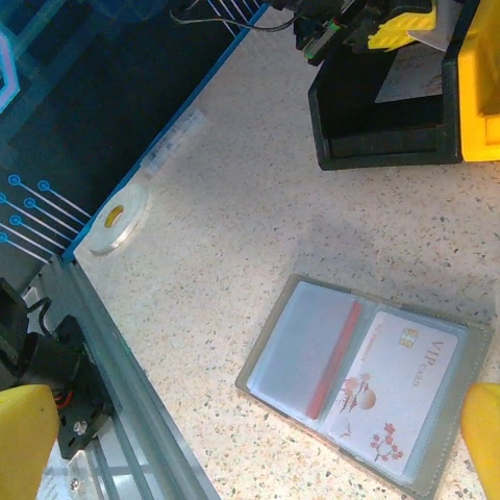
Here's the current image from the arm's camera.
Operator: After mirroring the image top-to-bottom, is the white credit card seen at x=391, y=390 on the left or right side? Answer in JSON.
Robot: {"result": "right"}
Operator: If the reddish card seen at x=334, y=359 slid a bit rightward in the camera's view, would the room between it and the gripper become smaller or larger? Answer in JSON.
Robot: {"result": "larger"}
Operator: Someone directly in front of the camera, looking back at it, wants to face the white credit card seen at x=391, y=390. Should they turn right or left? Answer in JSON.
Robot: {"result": "left"}
